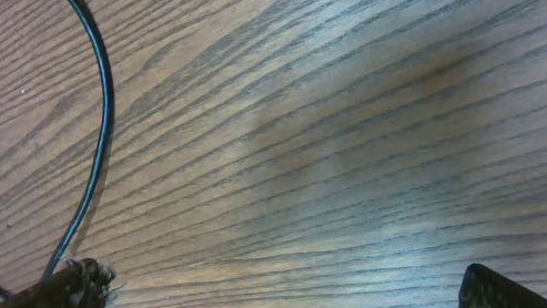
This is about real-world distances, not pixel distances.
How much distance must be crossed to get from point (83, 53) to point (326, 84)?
135mm

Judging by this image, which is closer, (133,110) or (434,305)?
(434,305)

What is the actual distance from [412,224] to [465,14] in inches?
3.65

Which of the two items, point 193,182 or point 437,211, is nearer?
point 437,211

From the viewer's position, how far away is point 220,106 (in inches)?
7.12

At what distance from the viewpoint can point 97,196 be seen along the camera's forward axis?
226 millimetres

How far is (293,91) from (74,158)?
0.14 meters

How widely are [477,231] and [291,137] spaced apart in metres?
0.09

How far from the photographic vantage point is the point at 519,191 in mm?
147

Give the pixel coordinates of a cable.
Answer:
(107, 96)

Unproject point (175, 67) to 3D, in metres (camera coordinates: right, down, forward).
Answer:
(-0.049, -0.044, 0.182)

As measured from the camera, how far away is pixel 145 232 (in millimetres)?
221

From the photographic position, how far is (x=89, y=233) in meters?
0.24

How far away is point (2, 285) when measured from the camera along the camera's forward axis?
11.23 inches

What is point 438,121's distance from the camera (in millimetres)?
149

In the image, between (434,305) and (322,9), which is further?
(434,305)

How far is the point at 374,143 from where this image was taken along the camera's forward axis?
0.16 metres

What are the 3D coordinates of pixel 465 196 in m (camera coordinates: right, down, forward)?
(0.084, 0.019, 0.155)
